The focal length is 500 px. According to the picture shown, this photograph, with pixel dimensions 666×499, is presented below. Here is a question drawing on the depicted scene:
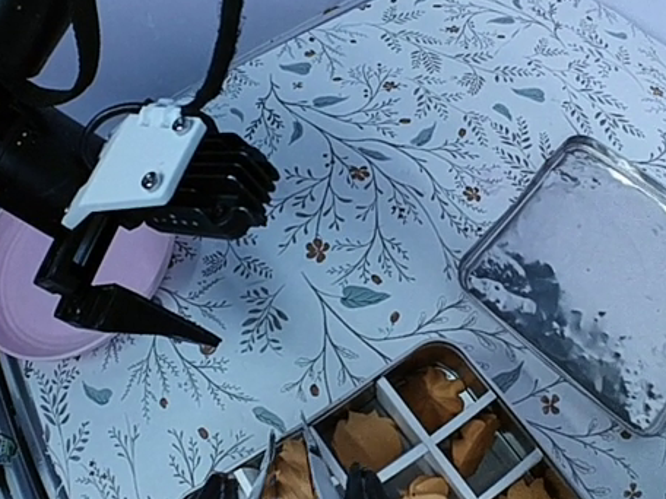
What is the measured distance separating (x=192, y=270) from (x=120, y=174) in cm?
19.7

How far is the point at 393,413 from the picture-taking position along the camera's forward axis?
0.263m

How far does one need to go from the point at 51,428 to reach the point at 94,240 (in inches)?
7.80

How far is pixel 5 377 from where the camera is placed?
0.336 m

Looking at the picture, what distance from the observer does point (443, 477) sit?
240 millimetres

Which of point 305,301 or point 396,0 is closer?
point 305,301

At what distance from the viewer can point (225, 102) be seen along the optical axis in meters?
0.454

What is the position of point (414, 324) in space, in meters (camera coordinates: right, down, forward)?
(0.054, 0.050, 0.325)

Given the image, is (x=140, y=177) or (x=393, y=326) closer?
(x=140, y=177)

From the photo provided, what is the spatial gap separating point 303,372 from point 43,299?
225 mm

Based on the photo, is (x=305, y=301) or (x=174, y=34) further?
(x=174, y=34)

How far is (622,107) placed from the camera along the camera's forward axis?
0.403 meters

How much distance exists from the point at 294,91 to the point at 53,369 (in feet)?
1.062

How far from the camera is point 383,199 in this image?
14.89 inches

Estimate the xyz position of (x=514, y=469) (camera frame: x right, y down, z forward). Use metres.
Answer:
(0.095, 0.112, 0.228)

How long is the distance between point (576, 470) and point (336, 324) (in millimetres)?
185

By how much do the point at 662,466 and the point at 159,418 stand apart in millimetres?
335

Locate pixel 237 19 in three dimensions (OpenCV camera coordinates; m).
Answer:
(-0.030, -0.075, 0.148)

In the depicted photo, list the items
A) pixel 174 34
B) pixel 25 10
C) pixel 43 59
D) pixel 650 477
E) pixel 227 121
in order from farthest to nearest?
pixel 174 34 → pixel 227 121 → pixel 650 477 → pixel 43 59 → pixel 25 10

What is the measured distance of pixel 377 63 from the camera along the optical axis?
45.9 cm

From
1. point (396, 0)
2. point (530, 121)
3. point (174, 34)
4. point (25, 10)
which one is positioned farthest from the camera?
point (396, 0)

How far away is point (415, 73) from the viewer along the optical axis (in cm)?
44.7

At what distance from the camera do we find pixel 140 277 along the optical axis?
0.356 m
